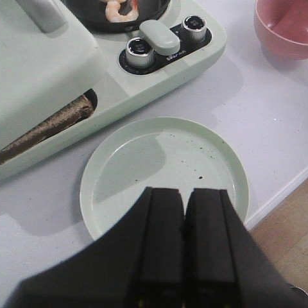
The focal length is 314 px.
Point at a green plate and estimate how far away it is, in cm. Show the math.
Location: (134, 159)
Endpoints: (81, 183), (242, 165)
Apparent span = sqrt((242 - 81)^2 + (183 - 165)^2) = 162 px
Actual span ≈ 18.3 cm
Depth = focal length * actual span / apparent span = 314 * 18.3 / 162 = 35.5 cm
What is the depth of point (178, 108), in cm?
43.1
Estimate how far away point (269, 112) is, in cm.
44.5
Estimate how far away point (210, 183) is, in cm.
37.2
